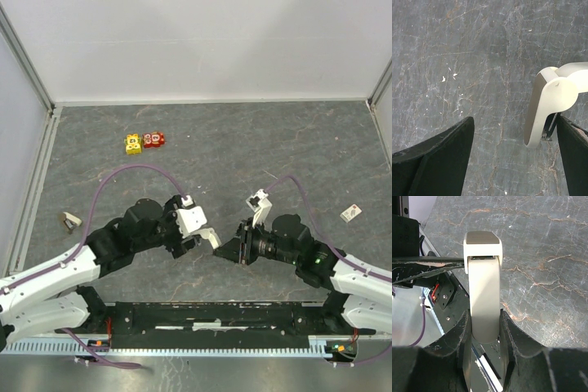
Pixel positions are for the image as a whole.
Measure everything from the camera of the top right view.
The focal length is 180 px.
### For alignment with the stapler at pixel <553, 98>, what lateral step should the arm take in cm?
2.6 right

